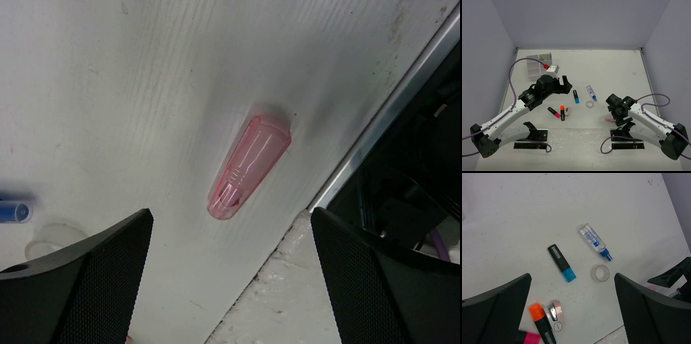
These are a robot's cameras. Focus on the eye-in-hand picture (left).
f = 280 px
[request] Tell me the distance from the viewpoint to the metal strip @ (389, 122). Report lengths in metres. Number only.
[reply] 0.161
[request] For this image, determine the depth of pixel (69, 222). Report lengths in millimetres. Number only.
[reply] 235
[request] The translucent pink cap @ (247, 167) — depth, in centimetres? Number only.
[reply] 17.7
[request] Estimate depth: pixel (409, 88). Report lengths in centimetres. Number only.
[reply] 15.0
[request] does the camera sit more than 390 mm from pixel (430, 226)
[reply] No.
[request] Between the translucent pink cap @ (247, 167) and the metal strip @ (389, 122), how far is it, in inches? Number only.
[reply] 3.4
